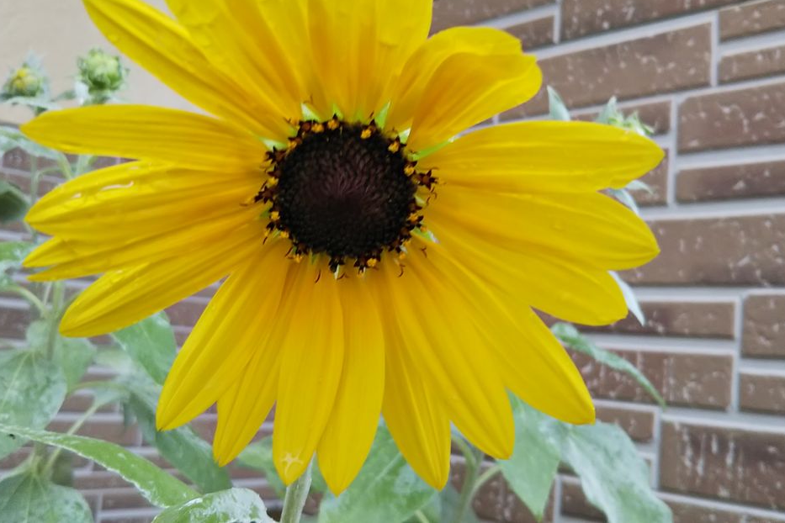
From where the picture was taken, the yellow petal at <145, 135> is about 24.1cm away.
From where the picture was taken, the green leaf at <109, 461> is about 24.8cm away.
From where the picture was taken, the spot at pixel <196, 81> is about 24.0cm away.
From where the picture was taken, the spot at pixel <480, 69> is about 23.9cm away.
